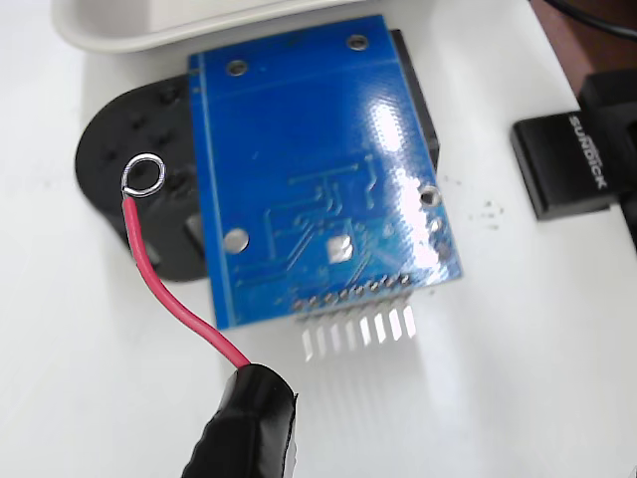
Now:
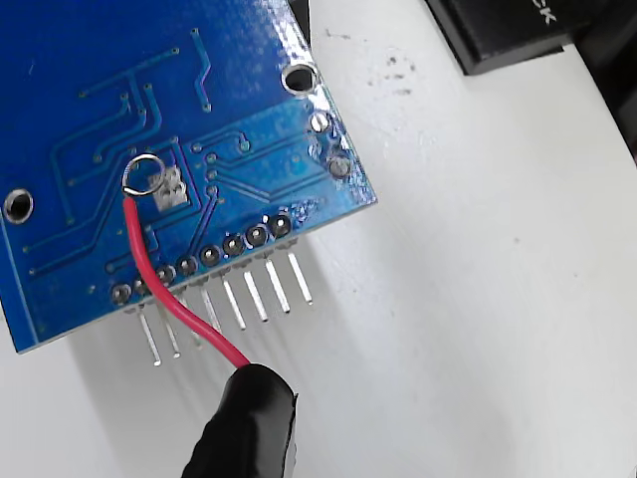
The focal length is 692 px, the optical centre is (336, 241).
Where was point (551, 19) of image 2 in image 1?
[603, 185]
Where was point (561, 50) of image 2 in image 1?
[608, 208]
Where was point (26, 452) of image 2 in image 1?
[168, 432]
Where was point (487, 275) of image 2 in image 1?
[531, 359]
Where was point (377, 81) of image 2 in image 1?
[476, 217]
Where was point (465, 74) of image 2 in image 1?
[537, 219]
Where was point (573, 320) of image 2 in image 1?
[588, 398]
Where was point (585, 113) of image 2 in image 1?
[619, 255]
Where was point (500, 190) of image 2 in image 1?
[549, 302]
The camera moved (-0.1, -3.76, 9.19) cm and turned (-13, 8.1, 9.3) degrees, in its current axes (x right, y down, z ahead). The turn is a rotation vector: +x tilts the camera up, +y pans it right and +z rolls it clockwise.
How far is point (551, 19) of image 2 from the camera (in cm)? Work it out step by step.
Match in image 1: (603, 185)
Lens distortion: too large to triangulate
Depth by eye ≈ 21.9 cm
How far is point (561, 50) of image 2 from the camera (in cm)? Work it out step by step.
Match in image 1: (608, 208)
Lens distortion: too large to triangulate
Depth by eye ≈ 23.1 cm
